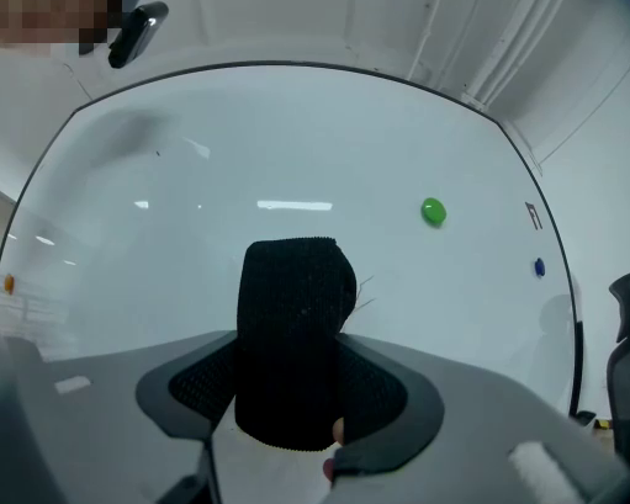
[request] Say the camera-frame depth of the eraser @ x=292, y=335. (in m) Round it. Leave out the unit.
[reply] 0.10
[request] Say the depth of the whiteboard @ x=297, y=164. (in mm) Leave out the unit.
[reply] 181
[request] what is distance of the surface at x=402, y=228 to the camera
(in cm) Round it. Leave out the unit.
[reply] 18
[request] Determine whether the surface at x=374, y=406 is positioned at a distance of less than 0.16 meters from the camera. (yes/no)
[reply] Yes.
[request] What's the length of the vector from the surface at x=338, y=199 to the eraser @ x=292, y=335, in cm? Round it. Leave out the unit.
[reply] 13
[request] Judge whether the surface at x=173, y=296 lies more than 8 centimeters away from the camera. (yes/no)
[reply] Yes.
